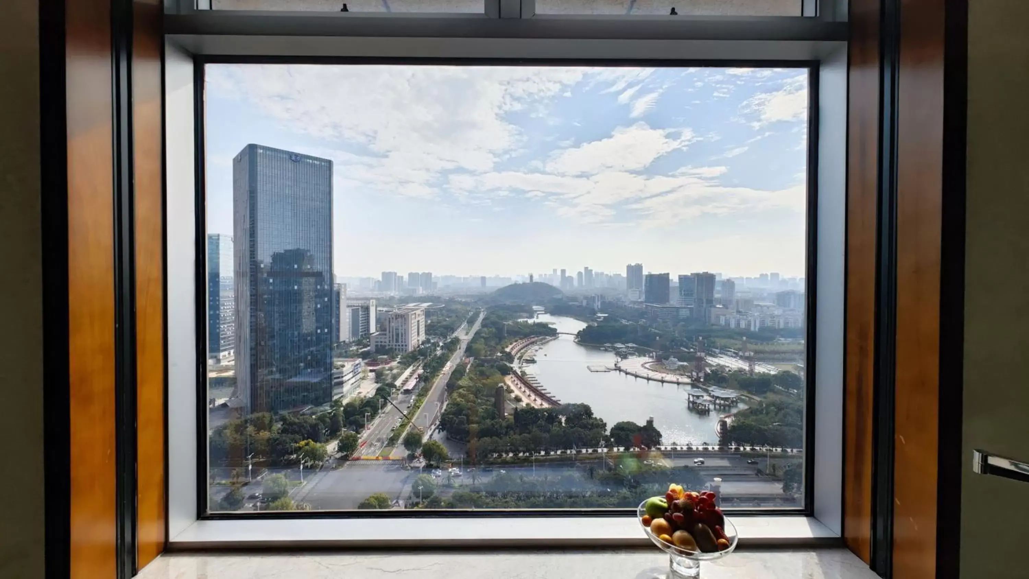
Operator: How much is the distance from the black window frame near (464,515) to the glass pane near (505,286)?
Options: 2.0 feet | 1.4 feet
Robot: 2.0 feet
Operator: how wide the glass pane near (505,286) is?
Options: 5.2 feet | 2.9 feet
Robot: 5.2 feet
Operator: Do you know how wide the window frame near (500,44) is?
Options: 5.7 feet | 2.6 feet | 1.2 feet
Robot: 5.7 feet
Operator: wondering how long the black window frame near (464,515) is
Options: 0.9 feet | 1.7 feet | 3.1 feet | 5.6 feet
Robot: 5.6 feet
